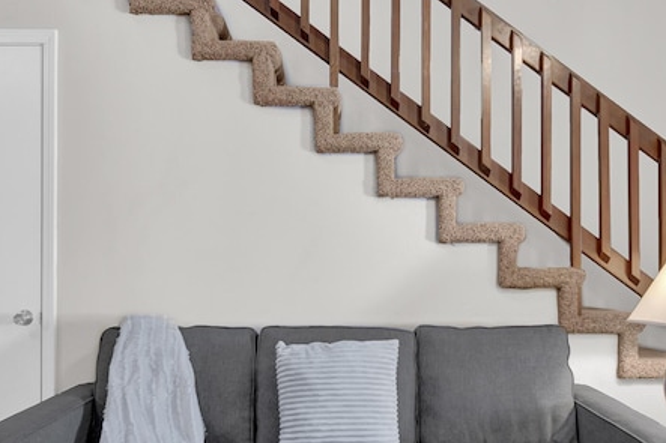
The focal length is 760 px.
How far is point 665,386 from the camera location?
264 cm

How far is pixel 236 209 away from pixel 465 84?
5.01ft

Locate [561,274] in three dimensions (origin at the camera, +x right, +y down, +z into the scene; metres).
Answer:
(0.90, 0.21, 3.00)

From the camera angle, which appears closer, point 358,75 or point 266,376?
point 266,376

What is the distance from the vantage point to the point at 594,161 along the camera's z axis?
386 cm

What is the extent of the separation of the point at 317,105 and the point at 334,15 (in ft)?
1.25

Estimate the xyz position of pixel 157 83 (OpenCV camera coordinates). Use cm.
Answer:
(-71, -56, 313)

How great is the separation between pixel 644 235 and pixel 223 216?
2159 mm

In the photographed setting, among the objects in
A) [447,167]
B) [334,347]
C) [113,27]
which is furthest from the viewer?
[447,167]

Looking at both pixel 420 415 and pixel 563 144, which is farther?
pixel 563 144

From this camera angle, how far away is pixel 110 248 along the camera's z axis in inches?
123

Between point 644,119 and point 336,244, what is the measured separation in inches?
73.9

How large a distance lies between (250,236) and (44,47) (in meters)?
1.14

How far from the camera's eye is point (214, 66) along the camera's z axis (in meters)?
3.13

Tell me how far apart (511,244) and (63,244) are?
181 centimetres

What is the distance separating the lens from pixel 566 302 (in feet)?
9.85

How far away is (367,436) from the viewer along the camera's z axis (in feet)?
8.15

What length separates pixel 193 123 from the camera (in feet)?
10.2

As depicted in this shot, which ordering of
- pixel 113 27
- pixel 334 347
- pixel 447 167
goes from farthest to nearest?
pixel 447 167 → pixel 113 27 → pixel 334 347

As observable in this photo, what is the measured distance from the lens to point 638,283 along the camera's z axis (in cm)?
310

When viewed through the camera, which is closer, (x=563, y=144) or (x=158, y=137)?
(x=158, y=137)

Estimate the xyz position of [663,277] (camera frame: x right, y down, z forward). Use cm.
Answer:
(113, 19, 259)

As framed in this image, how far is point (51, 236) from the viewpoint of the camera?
3119 mm
